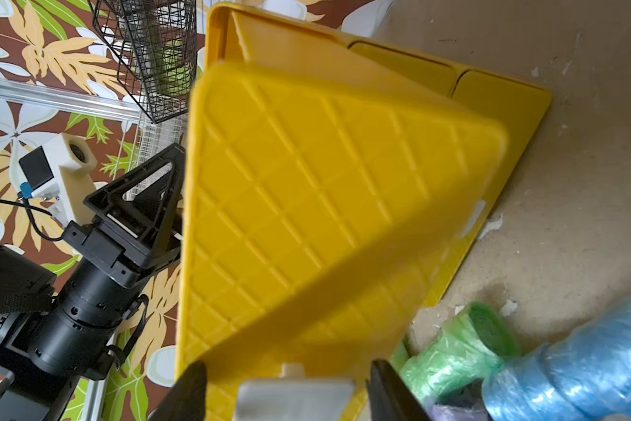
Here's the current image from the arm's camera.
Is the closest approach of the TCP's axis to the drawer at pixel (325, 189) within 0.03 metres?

No.

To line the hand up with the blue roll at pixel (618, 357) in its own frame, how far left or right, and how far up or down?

Right by 0.145 metres, down by 0.033 metres.

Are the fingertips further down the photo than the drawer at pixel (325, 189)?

Yes.

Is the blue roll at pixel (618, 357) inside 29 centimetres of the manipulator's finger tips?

Yes.

